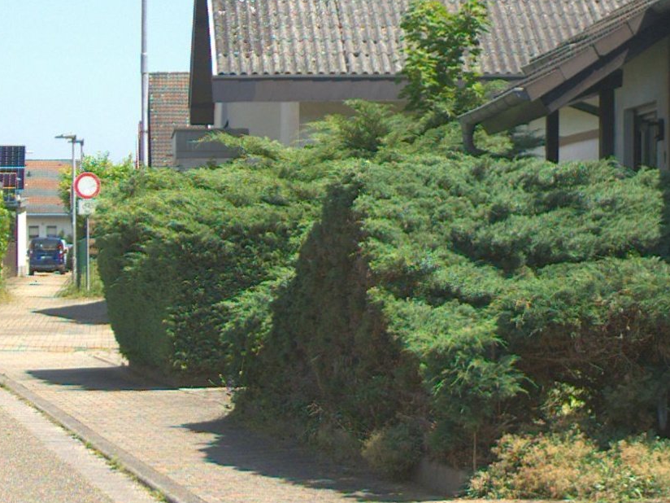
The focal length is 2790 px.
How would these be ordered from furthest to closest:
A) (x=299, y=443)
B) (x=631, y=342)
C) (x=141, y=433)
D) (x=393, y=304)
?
1. (x=141, y=433)
2. (x=299, y=443)
3. (x=393, y=304)
4. (x=631, y=342)

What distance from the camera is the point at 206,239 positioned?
1044 inches

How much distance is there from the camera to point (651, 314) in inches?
617

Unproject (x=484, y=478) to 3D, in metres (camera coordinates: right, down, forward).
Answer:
(0.84, 1.27, 15.76)

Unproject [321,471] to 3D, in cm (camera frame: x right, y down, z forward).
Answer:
(-9, 140, 1791)

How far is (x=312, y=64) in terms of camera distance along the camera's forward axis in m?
44.4

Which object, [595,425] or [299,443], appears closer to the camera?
[595,425]

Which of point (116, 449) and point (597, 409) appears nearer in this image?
point (597, 409)

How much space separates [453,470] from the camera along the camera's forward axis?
54.1 ft

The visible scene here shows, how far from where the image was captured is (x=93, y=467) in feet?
61.5

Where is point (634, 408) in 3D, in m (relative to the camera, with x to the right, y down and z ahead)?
(1.69, 0.88, 15.89)

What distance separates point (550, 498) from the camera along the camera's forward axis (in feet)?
51.3

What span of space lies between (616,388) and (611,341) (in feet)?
2.76

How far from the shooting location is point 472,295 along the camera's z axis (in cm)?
1700

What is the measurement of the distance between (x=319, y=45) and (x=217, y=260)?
61.7ft

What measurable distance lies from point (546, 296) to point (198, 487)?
7.94ft

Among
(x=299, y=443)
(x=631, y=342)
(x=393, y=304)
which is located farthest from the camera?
(x=299, y=443)

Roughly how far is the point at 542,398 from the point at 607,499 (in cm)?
191

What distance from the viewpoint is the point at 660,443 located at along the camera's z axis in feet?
52.0

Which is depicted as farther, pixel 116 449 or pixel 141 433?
pixel 141 433

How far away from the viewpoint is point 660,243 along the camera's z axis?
59.7ft

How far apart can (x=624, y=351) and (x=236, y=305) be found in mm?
11199

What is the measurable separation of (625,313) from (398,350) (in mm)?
2527
